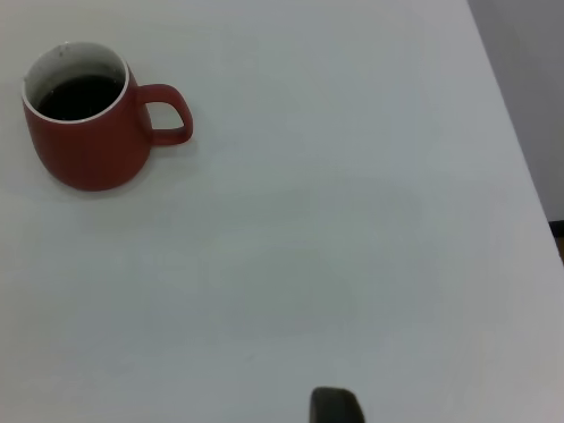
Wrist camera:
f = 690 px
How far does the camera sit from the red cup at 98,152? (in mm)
512 millimetres

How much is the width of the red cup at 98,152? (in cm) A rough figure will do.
9 centimetres

